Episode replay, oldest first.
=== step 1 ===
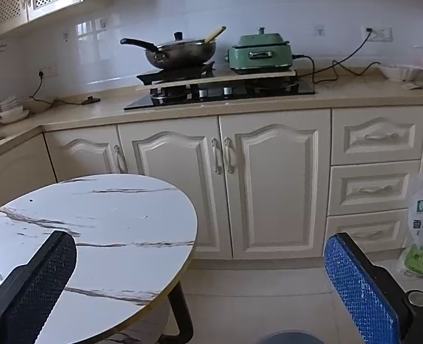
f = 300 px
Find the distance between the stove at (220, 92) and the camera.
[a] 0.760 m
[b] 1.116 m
[b] 1.116 m
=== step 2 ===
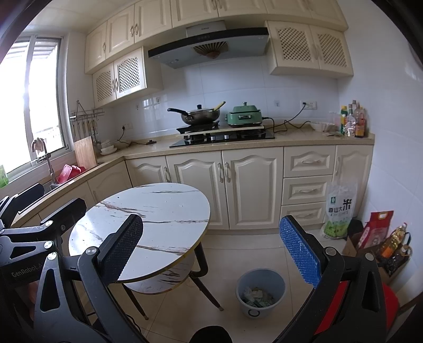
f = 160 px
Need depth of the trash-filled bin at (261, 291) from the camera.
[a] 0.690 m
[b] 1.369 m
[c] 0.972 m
[a] 0.690 m
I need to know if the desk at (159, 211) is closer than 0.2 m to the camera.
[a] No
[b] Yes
[a] No
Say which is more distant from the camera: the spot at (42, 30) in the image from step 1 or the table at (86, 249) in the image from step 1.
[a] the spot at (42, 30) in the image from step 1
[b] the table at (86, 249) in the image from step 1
[a] the spot at (42, 30) in the image from step 1
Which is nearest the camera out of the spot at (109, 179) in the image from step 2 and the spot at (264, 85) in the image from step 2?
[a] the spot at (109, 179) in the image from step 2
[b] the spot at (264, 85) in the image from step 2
[a] the spot at (109, 179) in the image from step 2
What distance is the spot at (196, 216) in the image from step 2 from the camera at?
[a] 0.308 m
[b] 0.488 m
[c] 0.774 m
[b] 0.488 m
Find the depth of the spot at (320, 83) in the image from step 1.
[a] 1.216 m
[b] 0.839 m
[a] 1.216 m
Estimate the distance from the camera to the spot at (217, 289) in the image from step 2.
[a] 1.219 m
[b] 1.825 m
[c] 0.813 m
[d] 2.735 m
[c] 0.813 m
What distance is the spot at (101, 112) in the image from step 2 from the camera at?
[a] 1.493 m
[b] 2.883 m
[a] 1.493 m
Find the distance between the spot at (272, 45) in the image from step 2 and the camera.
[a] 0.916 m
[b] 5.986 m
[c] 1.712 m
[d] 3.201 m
[a] 0.916 m
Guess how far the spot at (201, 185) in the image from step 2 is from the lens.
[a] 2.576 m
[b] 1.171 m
[b] 1.171 m
